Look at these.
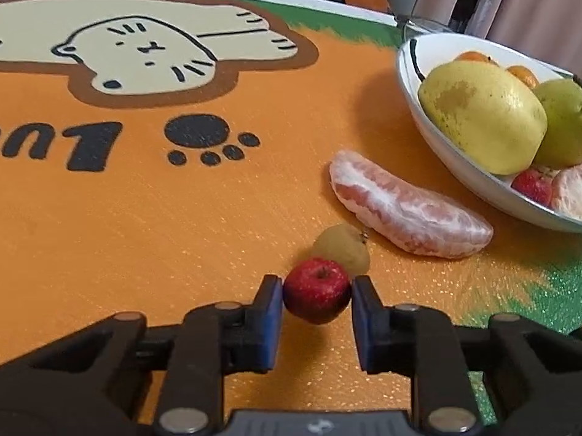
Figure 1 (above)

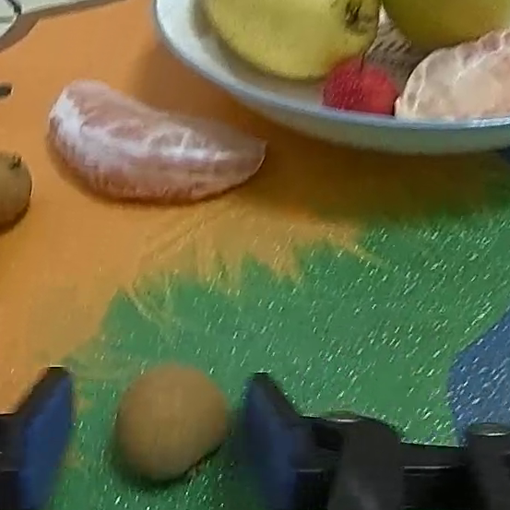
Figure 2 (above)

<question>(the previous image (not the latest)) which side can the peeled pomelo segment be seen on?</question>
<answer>right</answer>
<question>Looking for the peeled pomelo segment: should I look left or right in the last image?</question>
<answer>left</answer>
